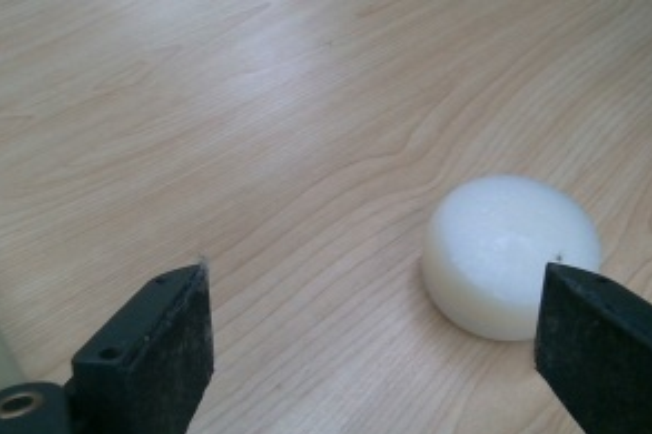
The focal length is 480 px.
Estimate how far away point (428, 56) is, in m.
0.297
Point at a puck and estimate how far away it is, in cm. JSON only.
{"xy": [510, 254], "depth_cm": 17.6}
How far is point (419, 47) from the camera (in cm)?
30.2
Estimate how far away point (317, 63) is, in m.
0.295
